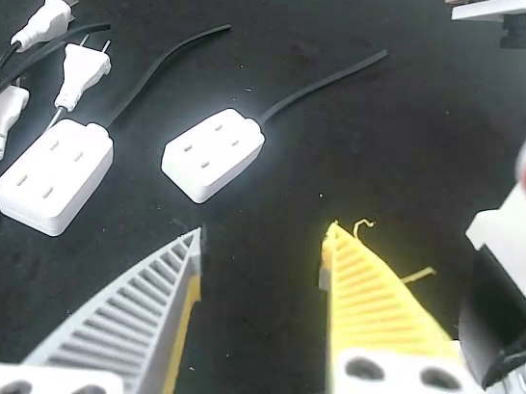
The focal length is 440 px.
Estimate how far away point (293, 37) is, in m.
0.314
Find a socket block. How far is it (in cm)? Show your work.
Pixel: (52, 172)
Edge pixels: (19, 221), (92, 123)
Apparent size = √((92 - 19)² + (221 - 123)²) = 122 px
Real size ≈ 5.5 cm
Distance from the camera = focal length · real size / apparent size = 440 · 5.5 / 122 = 19.8 cm
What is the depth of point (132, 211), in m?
0.208
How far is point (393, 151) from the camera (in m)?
0.272
